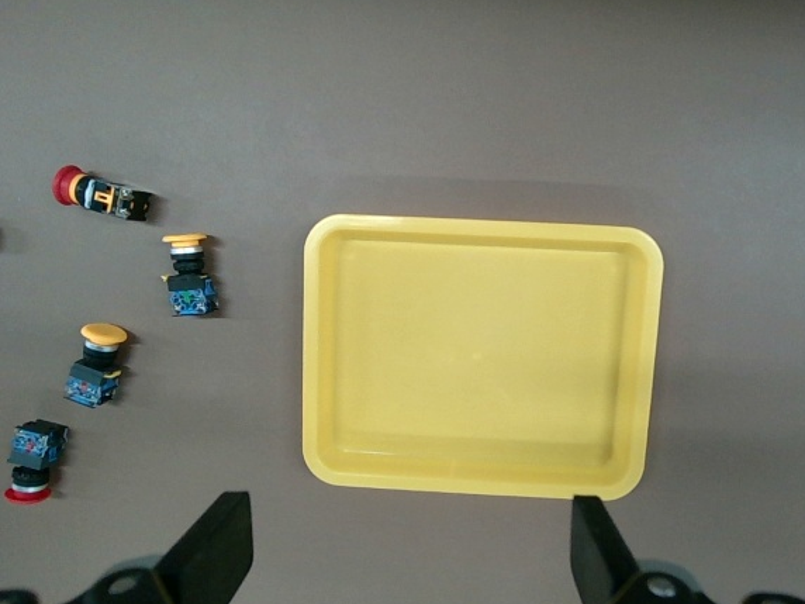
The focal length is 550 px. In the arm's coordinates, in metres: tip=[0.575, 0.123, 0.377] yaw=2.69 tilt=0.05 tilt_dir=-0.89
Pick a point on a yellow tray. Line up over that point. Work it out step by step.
Yellow tray: pixel (480, 351)
Where the gripper would land: (458, 334)
Offset right in the image: about 0.022 m
Offset up in the image: about -0.016 m
Image right, in the arm's axes = (cos(yaw), sin(yaw)) = (cos(2.69), sin(2.69)) = (-0.900, 0.436)
Image up, in the arm's axes = (-sin(yaw), cos(yaw)) = (-0.436, -0.900)
Move = offset right * image right + offset up * image up = 0.022 * (-0.900, 0.436) + (-0.016) * (-0.436, -0.900) = (-0.013, 0.024) m
Target = tip + move = (0.575, 0.123) + (-0.013, 0.024) = (0.562, 0.147) m
Distance to move = sqrt((-0.013)^2 + 0.024^2) = 0.027 m
Already lined up (within 0.02 m)? 0.027 >= 0.02, so no
